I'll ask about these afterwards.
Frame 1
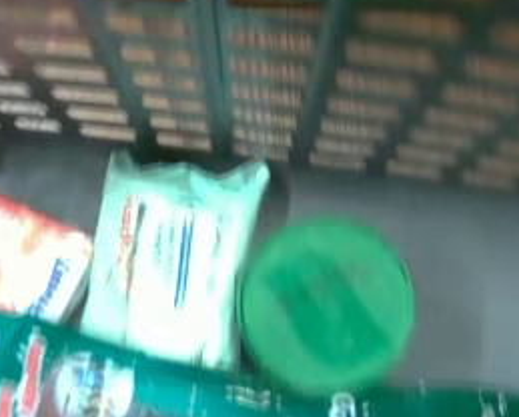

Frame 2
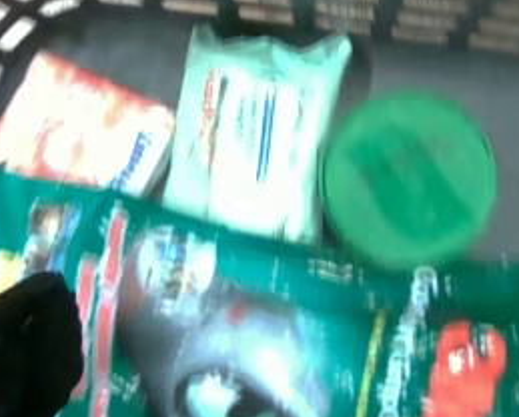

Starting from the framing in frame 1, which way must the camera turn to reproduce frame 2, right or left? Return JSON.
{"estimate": "left"}
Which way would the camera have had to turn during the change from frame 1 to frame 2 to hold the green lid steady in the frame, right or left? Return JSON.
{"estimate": "right"}
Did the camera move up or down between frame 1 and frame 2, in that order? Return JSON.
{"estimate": "down"}
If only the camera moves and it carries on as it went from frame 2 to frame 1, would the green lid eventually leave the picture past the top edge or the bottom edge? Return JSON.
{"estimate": "the bottom edge"}
